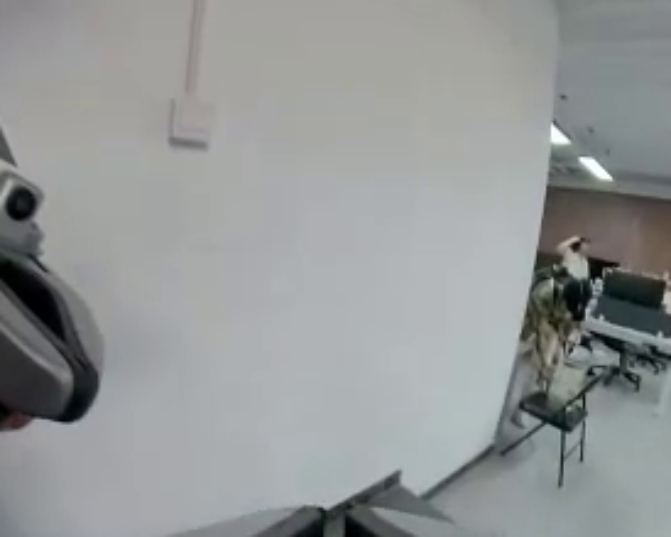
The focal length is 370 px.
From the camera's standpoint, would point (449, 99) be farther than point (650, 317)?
No

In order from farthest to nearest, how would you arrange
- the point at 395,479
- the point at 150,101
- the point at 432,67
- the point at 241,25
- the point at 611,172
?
1. the point at 611,172
2. the point at 395,479
3. the point at 432,67
4. the point at 241,25
5. the point at 150,101

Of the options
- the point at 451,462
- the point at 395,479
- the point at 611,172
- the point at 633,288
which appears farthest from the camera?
the point at 611,172

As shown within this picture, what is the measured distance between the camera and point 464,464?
2016mm

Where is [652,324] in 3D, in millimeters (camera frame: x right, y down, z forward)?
(3079, 442, 2915)

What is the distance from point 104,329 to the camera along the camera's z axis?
70.3cm

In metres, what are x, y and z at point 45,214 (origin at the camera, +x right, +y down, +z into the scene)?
(-0.550, -0.120, 0.608)

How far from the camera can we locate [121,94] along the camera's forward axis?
0.67 meters

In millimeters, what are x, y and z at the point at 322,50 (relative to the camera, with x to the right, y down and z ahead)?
(-36, -590, 951)

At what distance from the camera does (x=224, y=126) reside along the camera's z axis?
82.1cm

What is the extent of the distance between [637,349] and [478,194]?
379.6 centimetres

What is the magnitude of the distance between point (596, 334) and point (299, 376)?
14.283 feet

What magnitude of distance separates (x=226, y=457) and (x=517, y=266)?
1.76 m

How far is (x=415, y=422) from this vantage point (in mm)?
1540

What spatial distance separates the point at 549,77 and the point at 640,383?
13.034 ft

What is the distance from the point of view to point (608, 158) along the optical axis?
4.50 meters

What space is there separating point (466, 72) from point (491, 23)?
13.78 inches

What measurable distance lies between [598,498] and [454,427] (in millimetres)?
1196

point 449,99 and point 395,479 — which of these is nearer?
point 449,99

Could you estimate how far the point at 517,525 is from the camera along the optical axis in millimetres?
1584

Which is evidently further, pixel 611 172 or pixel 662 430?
pixel 611 172

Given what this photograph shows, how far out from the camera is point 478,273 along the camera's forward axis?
1.66 m

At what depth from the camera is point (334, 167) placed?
1.04 m
